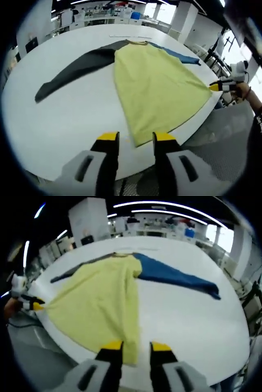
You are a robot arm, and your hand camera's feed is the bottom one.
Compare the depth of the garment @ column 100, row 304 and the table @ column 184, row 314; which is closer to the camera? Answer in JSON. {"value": "table"}
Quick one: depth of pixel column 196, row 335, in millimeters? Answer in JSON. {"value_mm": 129}
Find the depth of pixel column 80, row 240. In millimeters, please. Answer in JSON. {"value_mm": 1878}
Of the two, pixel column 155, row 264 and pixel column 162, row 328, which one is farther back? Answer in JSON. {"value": "pixel column 155, row 264"}
